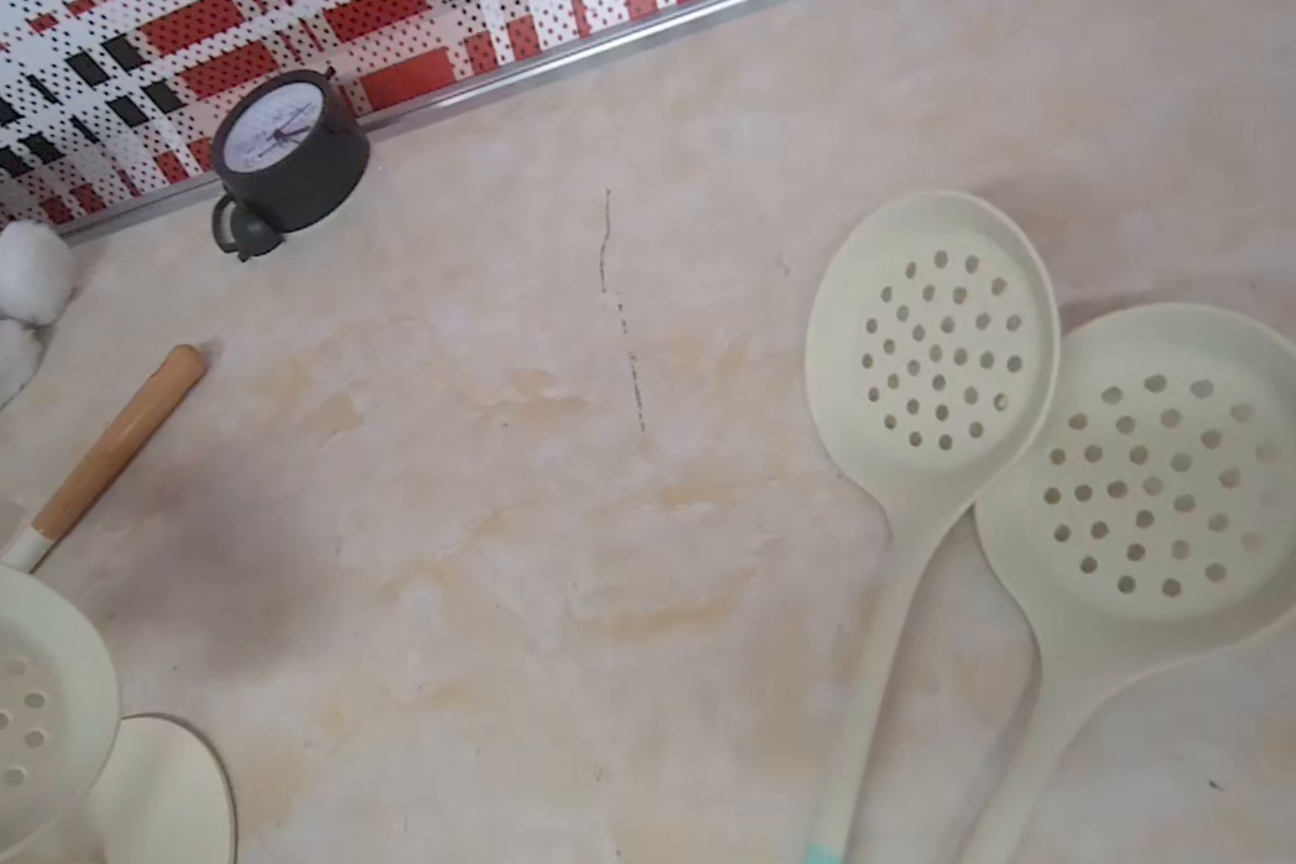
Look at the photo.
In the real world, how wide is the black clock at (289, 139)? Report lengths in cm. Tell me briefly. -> Roughly 8.7 cm.
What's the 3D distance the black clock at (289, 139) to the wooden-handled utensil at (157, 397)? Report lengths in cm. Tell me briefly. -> About 16.9 cm, straight-line.
